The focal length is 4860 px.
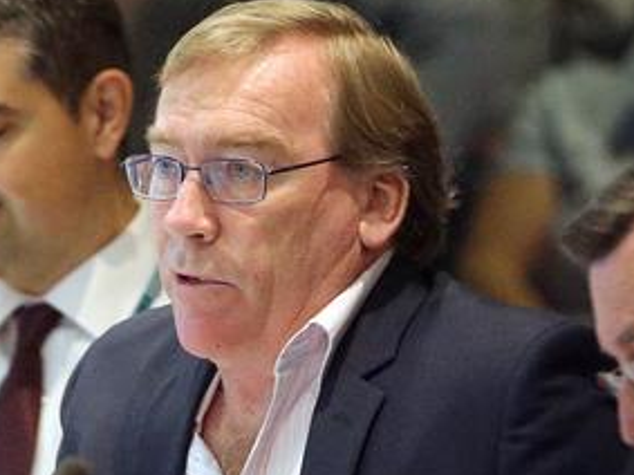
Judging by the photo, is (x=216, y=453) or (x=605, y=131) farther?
(x=605, y=131)

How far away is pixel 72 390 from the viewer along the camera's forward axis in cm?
579

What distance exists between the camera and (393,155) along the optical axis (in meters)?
5.44

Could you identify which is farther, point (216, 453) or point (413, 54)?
point (413, 54)

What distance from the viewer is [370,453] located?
17.0ft

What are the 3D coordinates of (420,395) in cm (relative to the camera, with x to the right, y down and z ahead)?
(11, 17, 521)

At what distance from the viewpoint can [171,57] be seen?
5.49 meters

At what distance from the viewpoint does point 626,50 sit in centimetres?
1088

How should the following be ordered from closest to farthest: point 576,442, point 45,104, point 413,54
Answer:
point 576,442 → point 45,104 → point 413,54

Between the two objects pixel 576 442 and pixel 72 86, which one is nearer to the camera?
pixel 576 442

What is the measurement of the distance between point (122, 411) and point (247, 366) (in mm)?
288

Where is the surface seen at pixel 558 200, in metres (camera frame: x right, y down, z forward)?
(0.54, -0.08, 10.90)

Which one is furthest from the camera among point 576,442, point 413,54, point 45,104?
point 413,54

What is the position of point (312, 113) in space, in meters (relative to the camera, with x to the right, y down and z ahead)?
(0.00, -0.14, 5.38)

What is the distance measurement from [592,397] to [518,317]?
7.5 inches

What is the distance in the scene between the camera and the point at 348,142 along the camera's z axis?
212 inches

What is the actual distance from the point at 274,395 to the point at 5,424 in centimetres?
123

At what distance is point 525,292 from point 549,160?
31cm

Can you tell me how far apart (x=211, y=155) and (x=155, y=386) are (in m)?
0.35

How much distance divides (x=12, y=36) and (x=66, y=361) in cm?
46

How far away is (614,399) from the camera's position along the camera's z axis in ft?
16.9

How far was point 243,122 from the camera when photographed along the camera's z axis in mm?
5314

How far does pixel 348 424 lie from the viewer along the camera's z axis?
17.0ft
